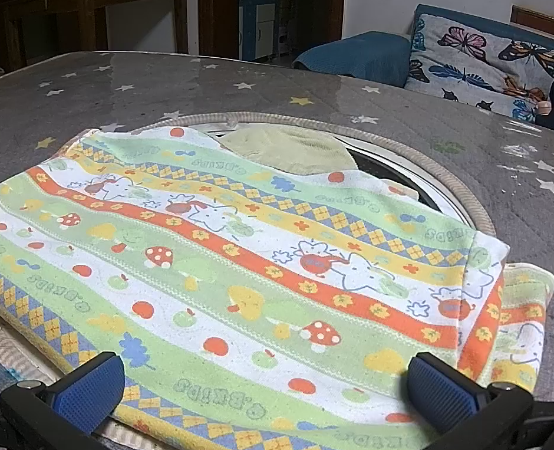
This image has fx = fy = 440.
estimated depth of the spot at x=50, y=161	10 in.
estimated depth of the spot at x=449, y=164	12 in.
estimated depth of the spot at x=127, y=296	6 in.
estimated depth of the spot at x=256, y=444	4 in.
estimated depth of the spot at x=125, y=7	91 in.
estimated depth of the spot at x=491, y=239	7 in.
